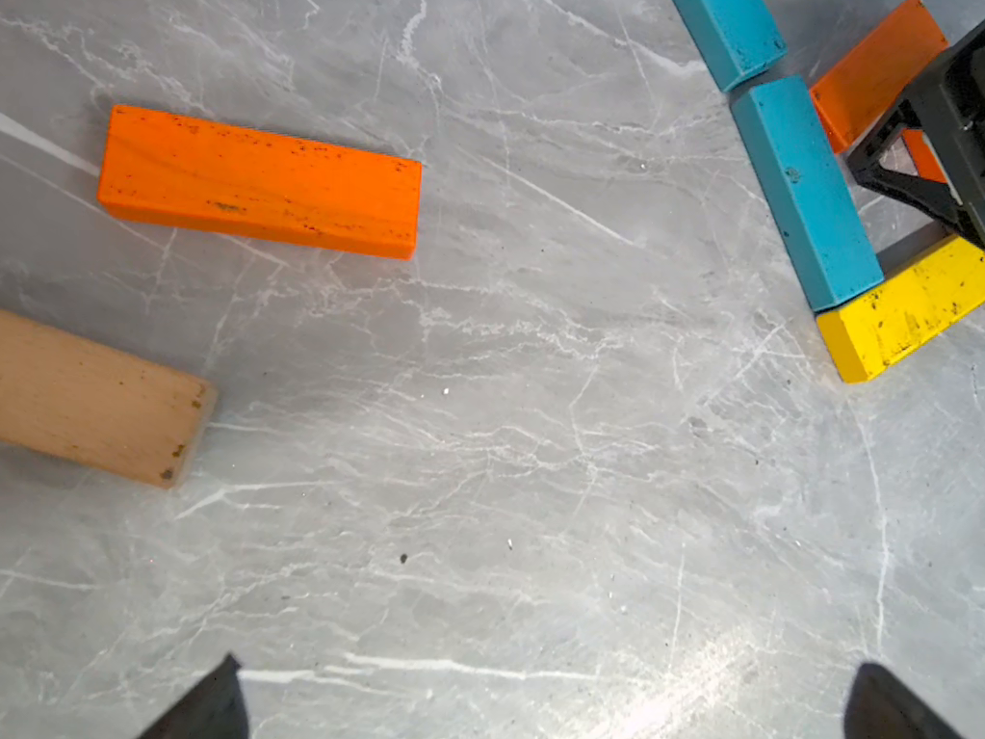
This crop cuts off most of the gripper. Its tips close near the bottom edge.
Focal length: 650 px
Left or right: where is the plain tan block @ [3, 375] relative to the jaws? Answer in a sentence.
With the gripper as reference, the plain tan block @ [3, 375] sits to the left.
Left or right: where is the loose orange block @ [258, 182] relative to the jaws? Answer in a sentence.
With the gripper as reference, the loose orange block @ [258, 182] sits to the left.
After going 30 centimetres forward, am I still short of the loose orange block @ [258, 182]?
No
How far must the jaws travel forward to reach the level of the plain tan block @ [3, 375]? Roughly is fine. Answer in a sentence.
The fingertips would come level with the plain tan block @ [3, 375] after a forward move of 0.08 metres.
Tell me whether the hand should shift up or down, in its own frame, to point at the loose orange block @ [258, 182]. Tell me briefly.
Shift up.
